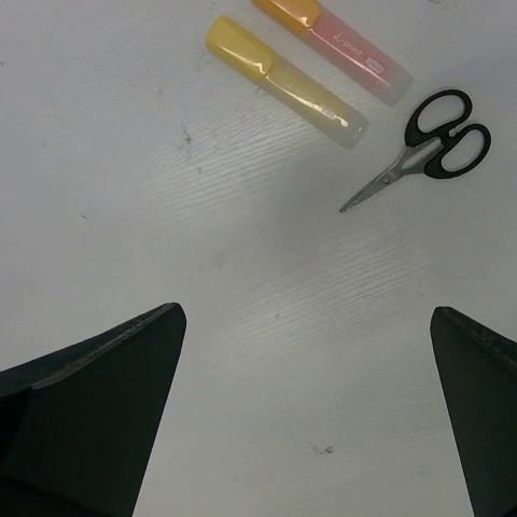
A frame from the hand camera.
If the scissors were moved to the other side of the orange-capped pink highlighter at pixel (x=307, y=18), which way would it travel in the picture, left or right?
Left

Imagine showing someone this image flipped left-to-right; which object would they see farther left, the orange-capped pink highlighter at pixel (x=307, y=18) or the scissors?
The scissors

